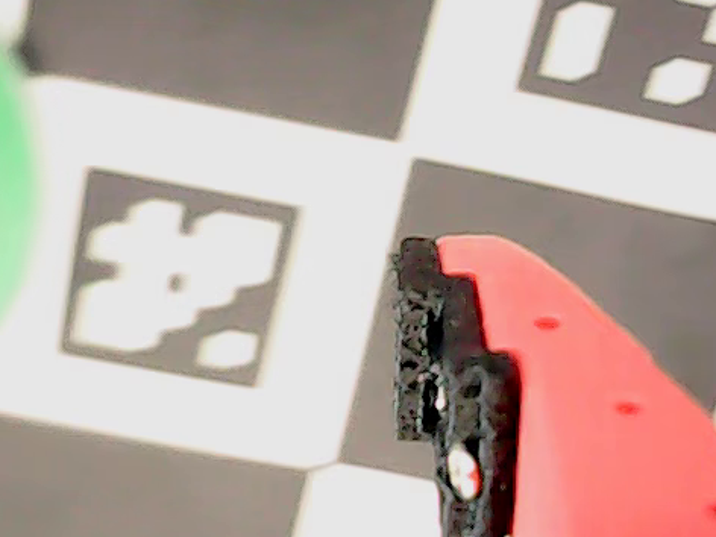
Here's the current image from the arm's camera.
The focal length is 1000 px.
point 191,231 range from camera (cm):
21
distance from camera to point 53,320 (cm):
22
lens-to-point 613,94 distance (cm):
19
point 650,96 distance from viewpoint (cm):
19
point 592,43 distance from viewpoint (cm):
19
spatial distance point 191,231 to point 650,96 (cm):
10
